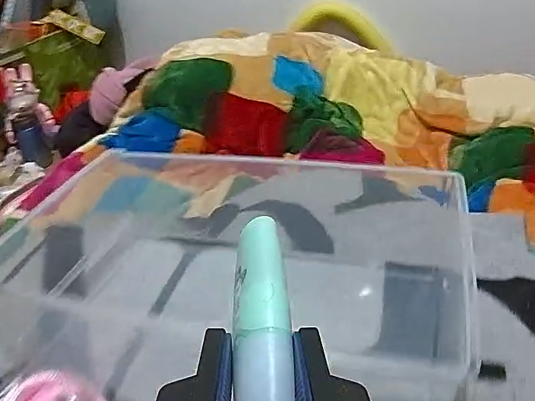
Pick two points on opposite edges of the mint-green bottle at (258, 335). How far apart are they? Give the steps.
True span: about 1.5 cm
Edges: (233, 336), (290, 335)
Span in pixels = sqrt((290 - 233)^2 + (336 - 335)^2) = 57 px
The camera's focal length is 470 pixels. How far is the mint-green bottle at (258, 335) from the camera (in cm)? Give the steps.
Depth = focal length * true span / span in pixels = 470 * 1.5 / 57 = 12.4 cm
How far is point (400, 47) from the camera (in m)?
1.567
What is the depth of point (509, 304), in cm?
26.9
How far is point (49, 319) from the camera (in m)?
0.215
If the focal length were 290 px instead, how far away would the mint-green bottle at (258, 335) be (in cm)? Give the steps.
Depth = focal length * true span / span in pixels = 290 * 1.5 / 57 = 7.6 cm
